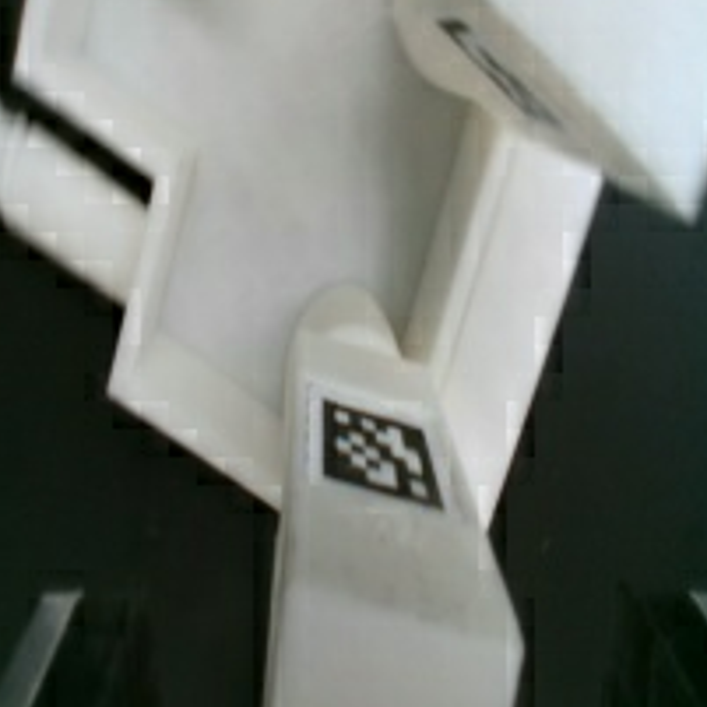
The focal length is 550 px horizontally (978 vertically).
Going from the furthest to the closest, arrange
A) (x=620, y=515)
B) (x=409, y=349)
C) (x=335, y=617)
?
(x=620, y=515), (x=409, y=349), (x=335, y=617)

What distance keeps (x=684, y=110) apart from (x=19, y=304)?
15.3 centimetres

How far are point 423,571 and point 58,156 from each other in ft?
0.345

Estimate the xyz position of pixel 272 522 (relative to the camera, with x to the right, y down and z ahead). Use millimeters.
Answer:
(-24, 28, 166)

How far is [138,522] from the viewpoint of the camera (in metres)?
0.162

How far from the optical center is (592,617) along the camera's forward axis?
0.598 feet

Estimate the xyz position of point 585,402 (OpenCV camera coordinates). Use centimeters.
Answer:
(7.0, 0.8, 17.0)

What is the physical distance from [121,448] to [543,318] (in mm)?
116

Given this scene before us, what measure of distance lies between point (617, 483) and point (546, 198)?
7.4cm

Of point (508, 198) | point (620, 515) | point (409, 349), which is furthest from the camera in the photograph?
point (620, 515)

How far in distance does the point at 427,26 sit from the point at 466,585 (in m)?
0.065

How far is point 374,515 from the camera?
8.2 centimetres

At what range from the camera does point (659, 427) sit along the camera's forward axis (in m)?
0.174

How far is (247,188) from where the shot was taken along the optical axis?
148 millimetres

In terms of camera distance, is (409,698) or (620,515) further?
(620,515)

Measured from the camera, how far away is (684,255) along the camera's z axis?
0.165m

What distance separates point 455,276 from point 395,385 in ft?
0.088

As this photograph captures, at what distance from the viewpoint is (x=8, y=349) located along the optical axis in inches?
5.93

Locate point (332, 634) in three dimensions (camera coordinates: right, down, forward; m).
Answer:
(-0.003, 0.019, 0.068)

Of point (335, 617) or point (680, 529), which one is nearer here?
point (335, 617)

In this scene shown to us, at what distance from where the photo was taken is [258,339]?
155 mm

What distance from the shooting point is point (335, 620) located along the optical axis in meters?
0.067

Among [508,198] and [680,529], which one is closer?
[508,198]
